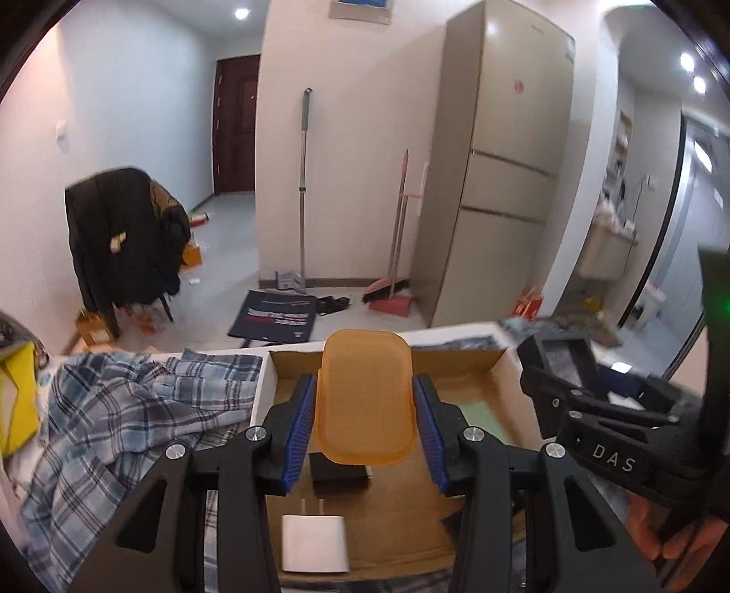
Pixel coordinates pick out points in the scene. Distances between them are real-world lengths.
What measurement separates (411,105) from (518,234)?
2.843ft

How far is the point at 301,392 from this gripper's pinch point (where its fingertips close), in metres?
0.041

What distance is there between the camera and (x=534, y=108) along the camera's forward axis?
80.4 centimetres

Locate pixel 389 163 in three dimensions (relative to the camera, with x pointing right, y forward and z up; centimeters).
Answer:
(13.5, 137.0, 77.8)

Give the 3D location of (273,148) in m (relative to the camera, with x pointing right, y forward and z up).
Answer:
(-0.475, 1.235, 0.828)

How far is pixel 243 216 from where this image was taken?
2823 millimetres

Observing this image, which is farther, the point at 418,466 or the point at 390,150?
the point at 390,150

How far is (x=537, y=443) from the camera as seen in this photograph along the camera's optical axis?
0.641ft

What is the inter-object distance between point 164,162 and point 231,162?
1484mm

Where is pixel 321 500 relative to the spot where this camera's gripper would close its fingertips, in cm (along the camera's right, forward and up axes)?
(-3.3, 4.4, -11.0)

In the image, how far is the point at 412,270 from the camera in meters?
1.723

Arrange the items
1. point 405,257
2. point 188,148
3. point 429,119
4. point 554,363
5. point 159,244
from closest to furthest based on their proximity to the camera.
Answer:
point 554,363 → point 159,244 → point 429,119 → point 405,257 → point 188,148

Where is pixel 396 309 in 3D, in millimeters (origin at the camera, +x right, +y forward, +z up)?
(183, 1604, -8)

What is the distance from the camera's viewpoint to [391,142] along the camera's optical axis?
4.272ft

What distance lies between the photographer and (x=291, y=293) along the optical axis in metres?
1.646

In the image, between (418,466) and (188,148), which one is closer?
(418,466)

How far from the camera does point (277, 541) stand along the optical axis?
14.1 centimetres

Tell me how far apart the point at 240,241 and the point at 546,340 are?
251.9 centimetres

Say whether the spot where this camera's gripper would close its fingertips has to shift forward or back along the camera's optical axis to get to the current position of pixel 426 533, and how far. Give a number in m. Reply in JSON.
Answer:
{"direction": "forward", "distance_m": 0.027}

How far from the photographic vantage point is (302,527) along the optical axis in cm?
13.7

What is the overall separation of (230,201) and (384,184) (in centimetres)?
277.0

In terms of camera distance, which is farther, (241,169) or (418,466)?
(241,169)

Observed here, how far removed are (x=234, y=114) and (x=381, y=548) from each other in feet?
14.548

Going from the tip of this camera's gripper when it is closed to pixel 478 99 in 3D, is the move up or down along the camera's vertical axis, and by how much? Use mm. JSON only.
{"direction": "up", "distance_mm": 851}

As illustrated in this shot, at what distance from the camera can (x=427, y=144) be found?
1.321 metres

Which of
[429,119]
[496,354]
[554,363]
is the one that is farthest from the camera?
[429,119]

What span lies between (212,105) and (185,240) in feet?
11.111
